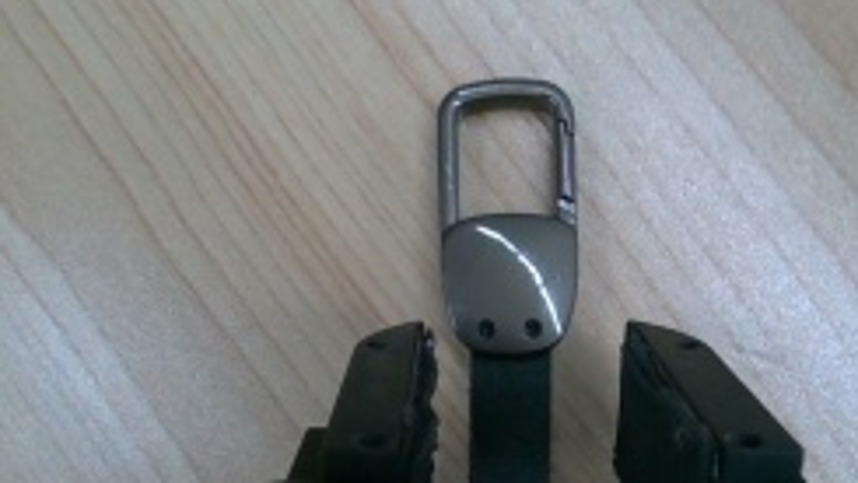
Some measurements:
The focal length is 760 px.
**Question:** the grey metal clasp how wide
Give it in centimetres. A rough figure will do.
**Answer:** 2 cm

**Question:** real length of the grey metal clasp? Give it in centimetres. A rough figure will do.
**Answer:** 4 cm

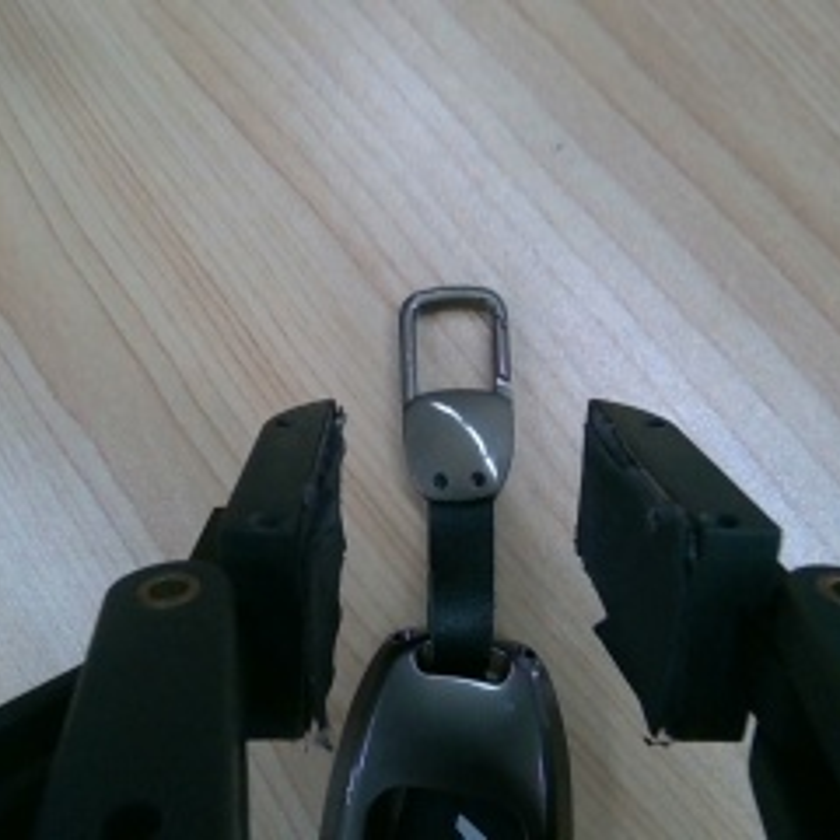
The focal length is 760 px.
**Question:** the black strap at 463,600 how wide
Give it in centimetres. A rough figure will do.
**Answer:** 1 cm

**Question:** real length of the black strap at 463,600? Give it in centimetres. A rough figure will do.
**Answer:** 3 cm

